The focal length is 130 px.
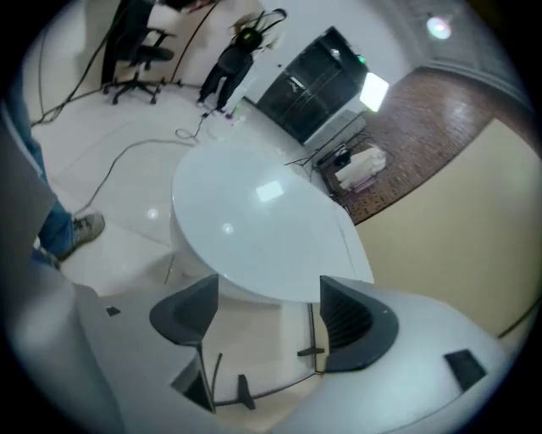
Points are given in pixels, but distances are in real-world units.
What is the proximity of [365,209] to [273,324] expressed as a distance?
2387 millimetres

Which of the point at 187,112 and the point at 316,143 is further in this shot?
the point at 316,143

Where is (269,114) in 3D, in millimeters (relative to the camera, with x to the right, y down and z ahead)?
(72, -2964, 3204)

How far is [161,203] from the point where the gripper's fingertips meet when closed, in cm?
68.1

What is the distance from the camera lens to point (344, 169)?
88.06 inches

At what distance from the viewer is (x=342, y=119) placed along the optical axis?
8.984ft

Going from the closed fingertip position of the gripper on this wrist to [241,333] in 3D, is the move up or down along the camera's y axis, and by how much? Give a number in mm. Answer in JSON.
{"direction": "down", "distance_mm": 505}

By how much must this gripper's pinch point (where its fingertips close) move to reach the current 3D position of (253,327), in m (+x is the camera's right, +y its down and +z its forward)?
(-0.061, 0.510, 0.412)

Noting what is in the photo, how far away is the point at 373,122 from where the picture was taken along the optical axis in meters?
2.228

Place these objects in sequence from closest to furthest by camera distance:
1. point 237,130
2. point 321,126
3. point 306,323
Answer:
point 306,323 → point 237,130 → point 321,126

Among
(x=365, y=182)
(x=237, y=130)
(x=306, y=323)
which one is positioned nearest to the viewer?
(x=306, y=323)

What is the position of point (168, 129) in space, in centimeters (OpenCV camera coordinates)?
(-78.3, -68.1, 74.3)

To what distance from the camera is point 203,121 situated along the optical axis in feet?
3.572

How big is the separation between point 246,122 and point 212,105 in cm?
59.4

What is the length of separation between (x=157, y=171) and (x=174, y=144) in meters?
0.302

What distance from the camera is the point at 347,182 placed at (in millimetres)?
2280

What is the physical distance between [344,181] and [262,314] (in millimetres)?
2657

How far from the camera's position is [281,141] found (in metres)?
2.455

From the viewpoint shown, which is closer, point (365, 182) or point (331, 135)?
point (365, 182)

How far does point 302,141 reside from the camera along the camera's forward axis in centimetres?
387.0

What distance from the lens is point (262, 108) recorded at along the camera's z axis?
3060 millimetres

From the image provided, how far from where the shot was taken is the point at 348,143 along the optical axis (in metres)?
2.608

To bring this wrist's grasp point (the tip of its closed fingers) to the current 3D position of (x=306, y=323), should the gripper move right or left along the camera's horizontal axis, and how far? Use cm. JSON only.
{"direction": "right", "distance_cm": 27.5}

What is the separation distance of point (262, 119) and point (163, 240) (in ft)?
10.322

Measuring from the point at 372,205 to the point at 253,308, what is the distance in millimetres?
2470

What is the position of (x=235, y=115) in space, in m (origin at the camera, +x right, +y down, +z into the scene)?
(-0.486, -1.542, 1.656)

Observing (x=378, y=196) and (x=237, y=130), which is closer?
(x=237, y=130)
